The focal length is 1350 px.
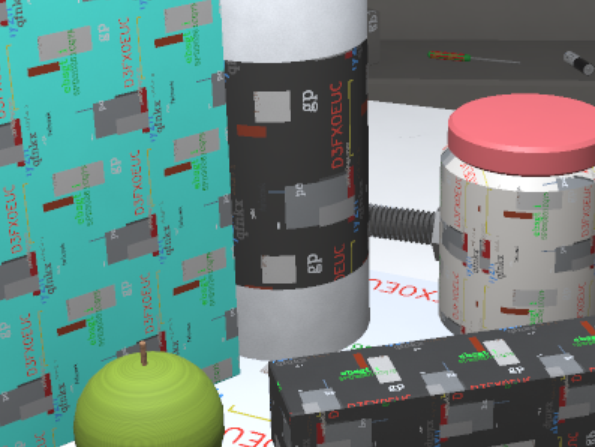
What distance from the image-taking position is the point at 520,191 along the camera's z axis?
2.051ft

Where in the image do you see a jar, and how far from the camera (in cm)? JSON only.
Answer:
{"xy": [525, 212], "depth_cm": 62.9}

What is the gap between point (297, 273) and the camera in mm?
653

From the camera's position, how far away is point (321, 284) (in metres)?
0.659

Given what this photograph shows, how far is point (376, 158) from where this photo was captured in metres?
0.917

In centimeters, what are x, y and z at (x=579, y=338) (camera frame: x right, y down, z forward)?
(12.6, 5.1, 60.2)

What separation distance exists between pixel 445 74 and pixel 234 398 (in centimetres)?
139.5

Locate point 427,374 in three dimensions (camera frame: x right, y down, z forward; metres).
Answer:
(0.056, 0.064, 0.578)

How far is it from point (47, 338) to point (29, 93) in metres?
0.111

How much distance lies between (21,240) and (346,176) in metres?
0.165

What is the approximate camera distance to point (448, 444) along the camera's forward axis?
0.577 m

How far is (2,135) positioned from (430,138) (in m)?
0.458

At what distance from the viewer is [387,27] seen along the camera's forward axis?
7.028 feet

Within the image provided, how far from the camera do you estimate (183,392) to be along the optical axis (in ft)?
1.804

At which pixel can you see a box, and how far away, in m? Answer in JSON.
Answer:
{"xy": [486, 398], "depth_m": 0.571}

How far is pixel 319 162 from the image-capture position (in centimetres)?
63.3
